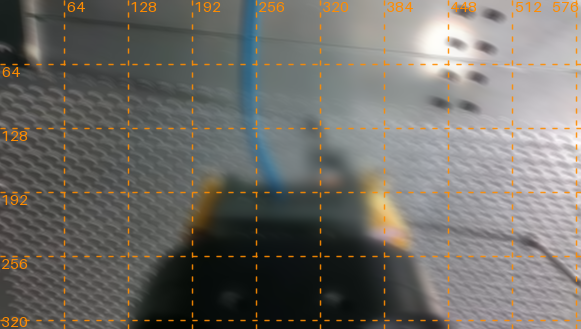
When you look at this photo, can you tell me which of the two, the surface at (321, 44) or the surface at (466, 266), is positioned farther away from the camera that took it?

the surface at (466, 266)

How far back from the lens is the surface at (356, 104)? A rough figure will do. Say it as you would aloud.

forty-six centimetres

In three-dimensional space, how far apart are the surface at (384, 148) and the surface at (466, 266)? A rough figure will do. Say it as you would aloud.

twenty centimetres

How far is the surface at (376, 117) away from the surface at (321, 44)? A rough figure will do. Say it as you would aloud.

ten centimetres

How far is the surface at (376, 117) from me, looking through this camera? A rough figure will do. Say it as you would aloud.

forty-six centimetres

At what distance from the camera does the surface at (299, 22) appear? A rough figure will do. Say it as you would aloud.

forty-two centimetres

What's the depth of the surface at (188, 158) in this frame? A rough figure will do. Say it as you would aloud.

forty-eight centimetres

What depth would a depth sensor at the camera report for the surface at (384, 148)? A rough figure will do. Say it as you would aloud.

forty-seven centimetres

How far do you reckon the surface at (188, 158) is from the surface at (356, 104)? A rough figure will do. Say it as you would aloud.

twenty centimetres

